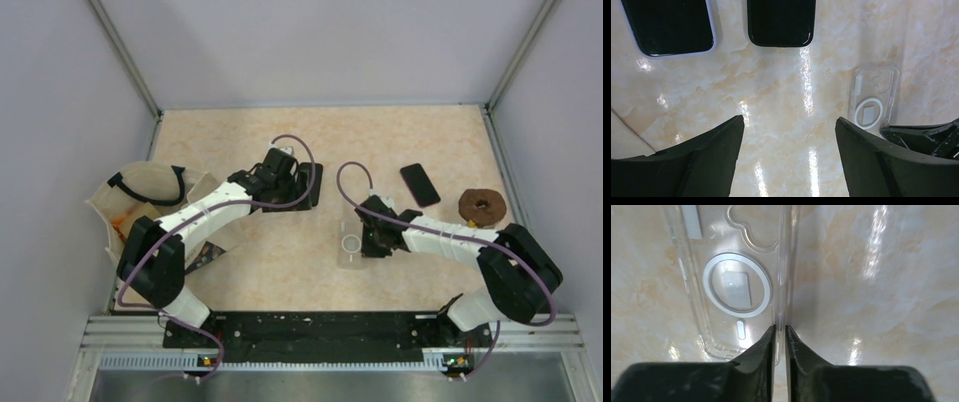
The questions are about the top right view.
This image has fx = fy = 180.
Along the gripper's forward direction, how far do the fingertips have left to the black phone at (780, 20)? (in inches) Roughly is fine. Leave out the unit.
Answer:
4
